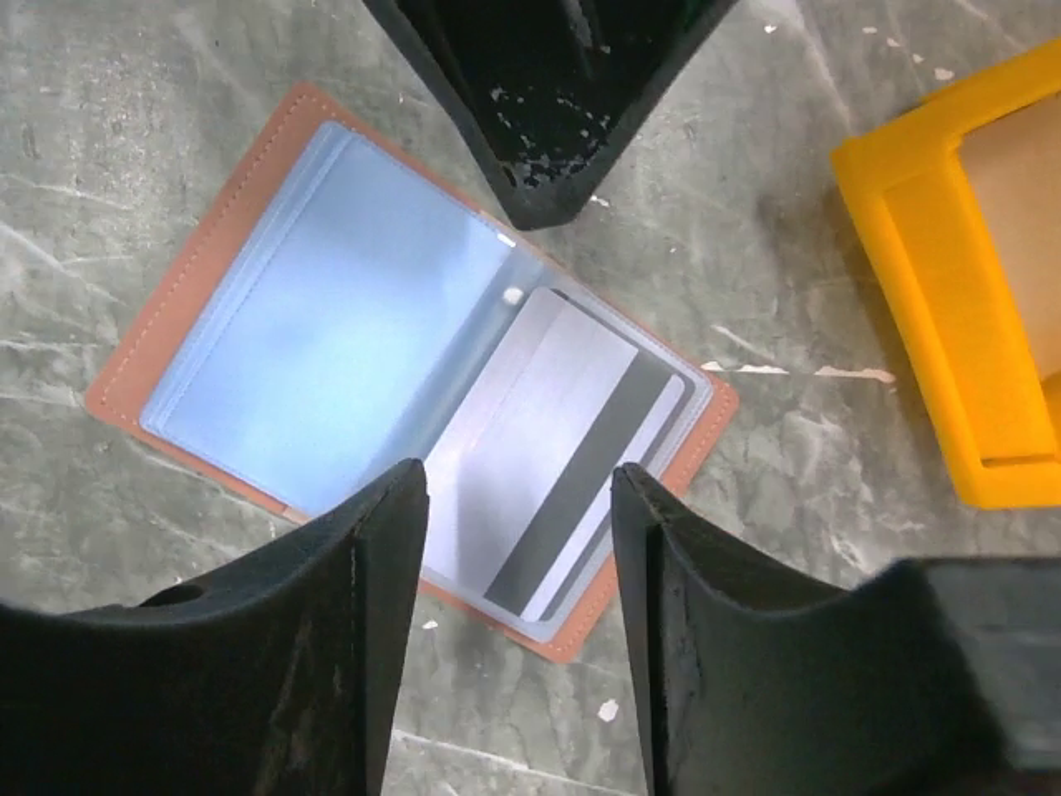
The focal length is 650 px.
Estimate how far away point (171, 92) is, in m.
0.171
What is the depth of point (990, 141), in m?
0.202
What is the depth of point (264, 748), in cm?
6.5
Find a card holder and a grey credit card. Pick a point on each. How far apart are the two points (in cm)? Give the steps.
Card holder: pixel (340, 307), depth ≈ 18.5 cm
Grey credit card: pixel (569, 402), depth ≈ 20.2 cm
Offset across the image ≈ 7.1 cm
Depth offset = 20.2 − 18.5 = 1.7 cm
Distance = √(offset across the image² + depth offset²) = √(7.1² + 1.7²) = 7.3 cm
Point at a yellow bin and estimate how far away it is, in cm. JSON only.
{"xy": [952, 189], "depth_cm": 17.0}
